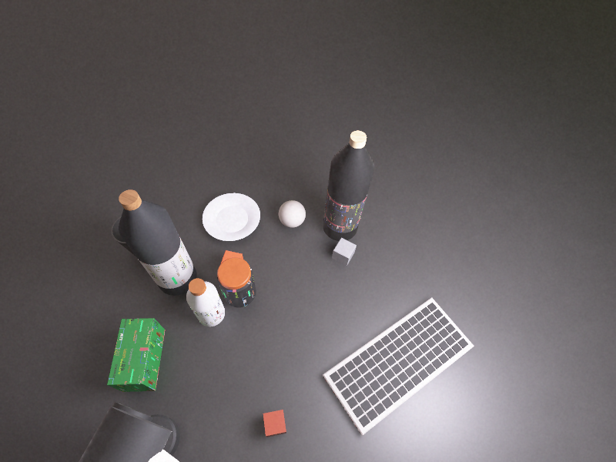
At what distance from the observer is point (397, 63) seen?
1.323 meters

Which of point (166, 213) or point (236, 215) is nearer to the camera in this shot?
point (166, 213)

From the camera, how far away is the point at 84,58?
4.180 ft

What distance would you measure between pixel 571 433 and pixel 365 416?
1.324 feet

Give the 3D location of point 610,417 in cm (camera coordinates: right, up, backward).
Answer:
(60.0, -37.0, -76.6)

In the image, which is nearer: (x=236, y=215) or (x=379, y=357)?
(x=379, y=357)

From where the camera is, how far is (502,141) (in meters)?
1.150

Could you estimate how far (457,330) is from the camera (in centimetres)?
83.2

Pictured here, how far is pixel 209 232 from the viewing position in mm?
933

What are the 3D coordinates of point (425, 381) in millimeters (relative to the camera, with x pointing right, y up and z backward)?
(235, -302, -775)

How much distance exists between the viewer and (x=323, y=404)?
0.759 meters

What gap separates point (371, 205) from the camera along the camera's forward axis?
1.010 metres

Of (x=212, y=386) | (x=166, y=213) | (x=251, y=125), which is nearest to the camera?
(x=166, y=213)

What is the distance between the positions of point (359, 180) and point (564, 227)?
619 millimetres

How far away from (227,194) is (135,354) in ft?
1.439

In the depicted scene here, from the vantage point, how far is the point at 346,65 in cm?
130.8

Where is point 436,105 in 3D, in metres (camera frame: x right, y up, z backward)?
(0.407, 0.395, -1.219)

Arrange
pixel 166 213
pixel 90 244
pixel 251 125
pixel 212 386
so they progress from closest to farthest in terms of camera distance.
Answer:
pixel 166 213 < pixel 212 386 < pixel 90 244 < pixel 251 125

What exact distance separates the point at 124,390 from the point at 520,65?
152.5cm

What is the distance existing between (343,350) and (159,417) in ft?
1.224

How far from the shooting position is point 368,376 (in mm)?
773

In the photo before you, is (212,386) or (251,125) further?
(251,125)

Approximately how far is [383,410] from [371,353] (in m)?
0.107
